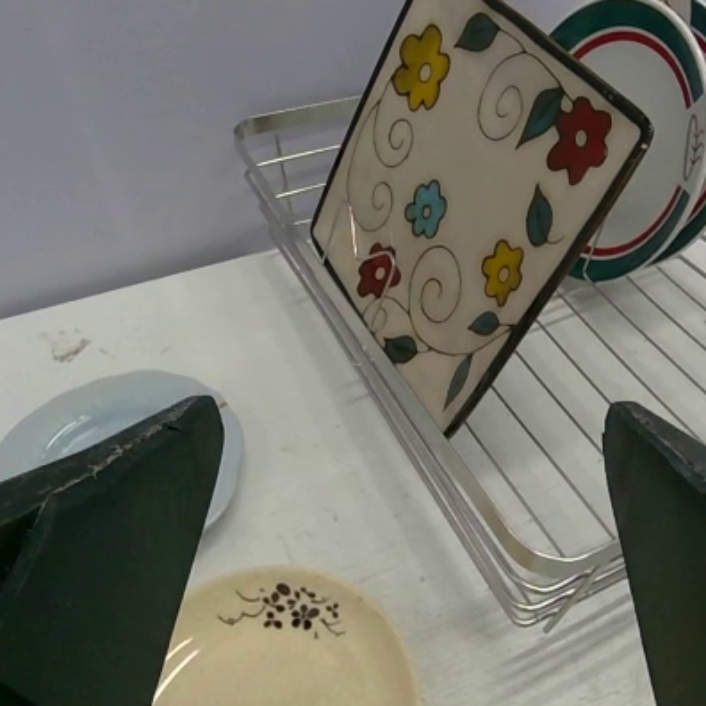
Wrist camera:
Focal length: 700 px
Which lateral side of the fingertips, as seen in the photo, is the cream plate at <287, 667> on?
left
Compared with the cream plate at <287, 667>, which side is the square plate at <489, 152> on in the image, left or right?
right
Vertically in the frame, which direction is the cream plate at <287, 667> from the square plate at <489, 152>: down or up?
down
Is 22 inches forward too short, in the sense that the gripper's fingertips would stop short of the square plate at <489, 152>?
Nope
